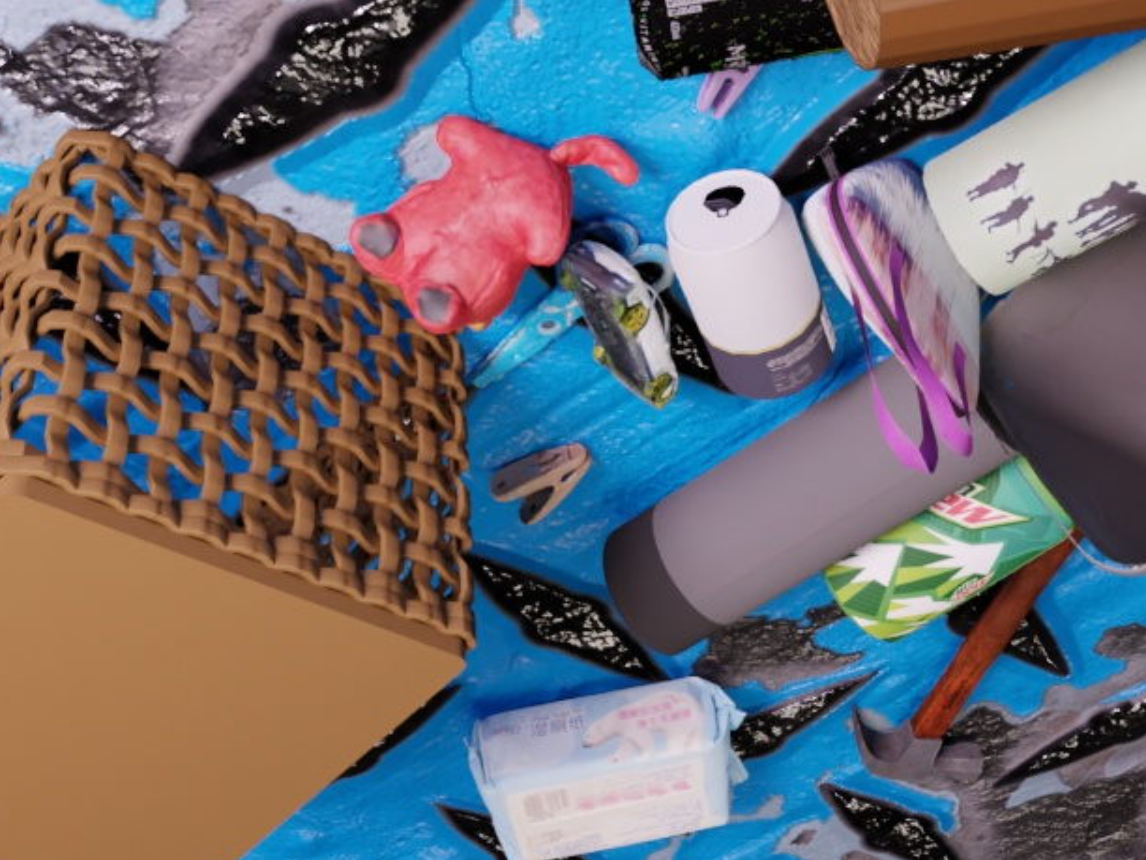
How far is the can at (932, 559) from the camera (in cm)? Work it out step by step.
Edge pixels: (846, 614), (1050, 492)
True span across the line of sight ≈ 13.9 cm
Span in the image = sqrt((1050 - 846)^2 + (614 - 492)^2) = 238 px
Focal length ≈ 1720 px
Distance = focal length * true span / span in the image = 1720 * 13.9 / 238 = 100.5 cm
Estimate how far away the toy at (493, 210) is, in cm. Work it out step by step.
Edge pixels: (605, 136), (420, 326)
True span across the line of sight ≈ 12.7 cm
Span in the image = sqrt((605 - 420)^2 + (326 - 136)^2) = 265 px
Distance = focal length * true span / span in the image = 1720 * 12.7 / 265 = 82.4 cm
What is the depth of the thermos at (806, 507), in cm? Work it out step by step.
Edge pixels: (626, 626), (977, 420)
True span across the line of sight ≈ 22.9 cm
Span in the image = sqrt((977 - 626)^2 + (626 - 420)^2) = 407 px
Distance = focal length * true span / span in the image = 1720 * 22.9 / 407 = 96.8 cm
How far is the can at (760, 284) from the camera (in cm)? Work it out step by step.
Edge pixels: (706, 175), (799, 391)
True span across the line of sight ≈ 11.8 cm
Span in the image = sqrt((799 - 706)^2 + (391 - 175)^2) = 235 px
Distance = focal length * true span / span in the image = 1720 * 11.8 / 235 = 86.4 cm
